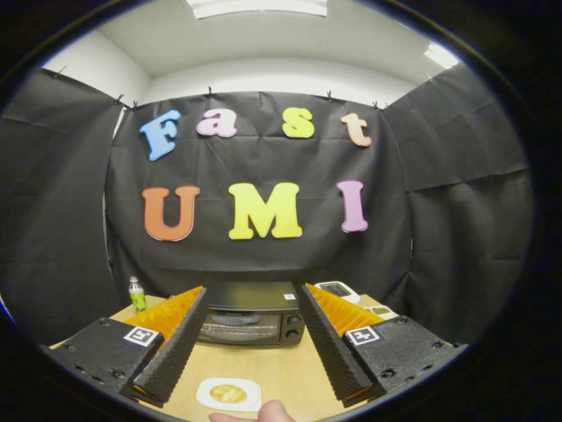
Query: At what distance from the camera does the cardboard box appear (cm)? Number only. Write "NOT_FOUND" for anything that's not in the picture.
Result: NOT_FOUND
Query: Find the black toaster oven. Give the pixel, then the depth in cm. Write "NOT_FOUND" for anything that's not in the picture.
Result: (250,319), 39.5 centimeters
